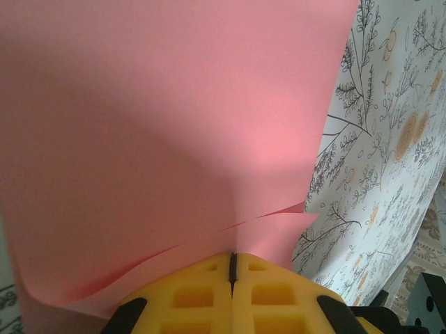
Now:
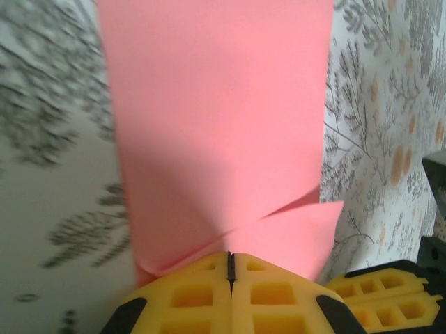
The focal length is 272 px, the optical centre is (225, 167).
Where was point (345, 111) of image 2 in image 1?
[340, 82]
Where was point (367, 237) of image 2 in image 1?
[354, 222]
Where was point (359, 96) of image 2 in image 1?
[364, 56]
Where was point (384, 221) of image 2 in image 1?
[378, 200]
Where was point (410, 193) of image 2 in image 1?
[417, 161]
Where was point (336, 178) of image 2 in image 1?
[316, 172]
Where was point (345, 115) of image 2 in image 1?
[339, 87]
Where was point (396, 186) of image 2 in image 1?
[400, 159]
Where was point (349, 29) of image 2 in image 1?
out of view
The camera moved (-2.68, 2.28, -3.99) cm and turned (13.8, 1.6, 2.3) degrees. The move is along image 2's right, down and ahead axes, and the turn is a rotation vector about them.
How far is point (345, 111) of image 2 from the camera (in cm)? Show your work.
Match in image 1: (340, 82)
Lens distortion: small
Corrected for the turn = (340, 82) rotated by (-13.8, -1.6, -2.3) degrees = (324, 147)
Parallax in y = 147 - 111 = 36 px
Pixels from centre = 147 - 167 = -20 px
Depth = (focal length · move down - pixels from centre · move ahead) / parallax = (272 · 2.28 - (-20) · (-3.99)) / 36 = (620.16 - 79.8) / 36 = 540.36 / 36 = 15.0 cm
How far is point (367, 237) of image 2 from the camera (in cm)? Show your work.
Match in image 1: (354, 222)
Lens distortion: small
Corrected for the turn = (354, 222) rotated by (-13.8, -1.6, -2.3) degrees = (358, 288)
Parallax in y = 288 - 237 = 51 px
Pixels from centre = 288 - 167 = 121 px
Depth = (focal length · move down - pixels from centre · move ahead) / parallax = (272 · 2.28 - 121 · (-3.99)) / 51 = (620.16 - (-482.79)) / 51 = 1102.95 / 51 = 21.6 cm
